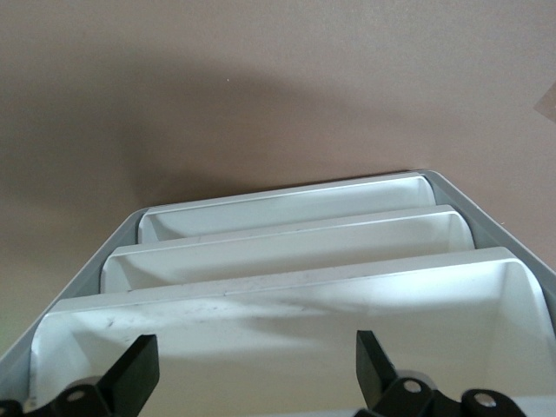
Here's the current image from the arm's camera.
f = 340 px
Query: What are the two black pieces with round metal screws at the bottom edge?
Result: They are the fingers of the gripper.
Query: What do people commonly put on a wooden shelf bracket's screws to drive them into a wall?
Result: A screwdriver
Query: Who's closer to the camera, the spot at pixel (214, 69) or the top drawer located at (279, 300)?
Result: It's the top drawer located at (279, 300).
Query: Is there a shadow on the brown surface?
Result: Yes, there is a dark shadow on the brown surface.
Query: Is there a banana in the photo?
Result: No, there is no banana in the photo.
